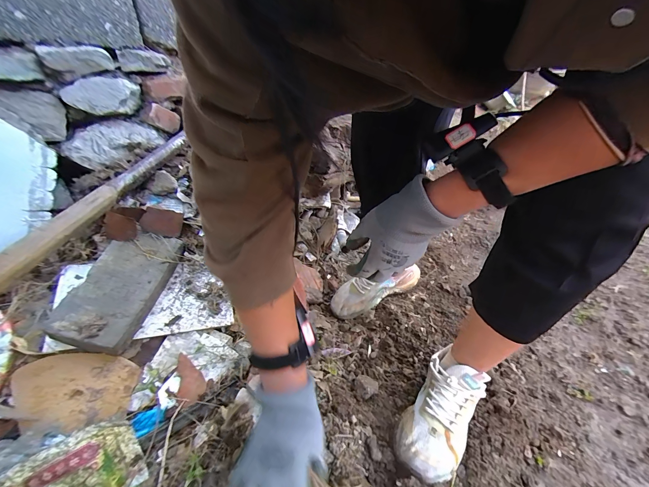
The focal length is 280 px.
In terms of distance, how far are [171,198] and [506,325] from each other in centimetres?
70.9

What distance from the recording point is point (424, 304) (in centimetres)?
72.9

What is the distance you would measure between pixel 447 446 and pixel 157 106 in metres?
0.962

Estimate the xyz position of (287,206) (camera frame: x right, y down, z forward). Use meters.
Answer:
(-0.041, -0.041, 0.314)

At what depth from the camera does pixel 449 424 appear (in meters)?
0.461

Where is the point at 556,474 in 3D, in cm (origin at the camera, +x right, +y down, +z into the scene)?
(37.1, 37.0, 45.6)

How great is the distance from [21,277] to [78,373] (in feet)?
0.620

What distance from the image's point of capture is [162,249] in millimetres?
570

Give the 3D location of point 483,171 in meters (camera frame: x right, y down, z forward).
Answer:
(0.160, -0.072, 0.286)

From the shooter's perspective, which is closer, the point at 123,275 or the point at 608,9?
the point at 608,9

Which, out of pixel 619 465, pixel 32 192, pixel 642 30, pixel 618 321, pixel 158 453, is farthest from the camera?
pixel 618 321

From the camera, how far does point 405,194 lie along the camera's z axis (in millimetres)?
333

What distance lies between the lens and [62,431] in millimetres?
387

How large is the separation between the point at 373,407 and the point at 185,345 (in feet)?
1.193

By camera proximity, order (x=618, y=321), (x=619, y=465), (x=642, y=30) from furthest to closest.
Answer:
(x=618, y=321)
(x=619, y=465)
(x=642, y=30)

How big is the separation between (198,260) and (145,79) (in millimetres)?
504

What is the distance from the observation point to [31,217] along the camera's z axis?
1.956 ft

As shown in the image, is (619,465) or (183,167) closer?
(619,465)

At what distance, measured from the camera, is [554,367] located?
24.53 inches

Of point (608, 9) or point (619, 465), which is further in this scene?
point (619, 465)

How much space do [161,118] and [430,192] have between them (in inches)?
29.68

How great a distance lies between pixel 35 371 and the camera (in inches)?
17.20

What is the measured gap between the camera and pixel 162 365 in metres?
0.512
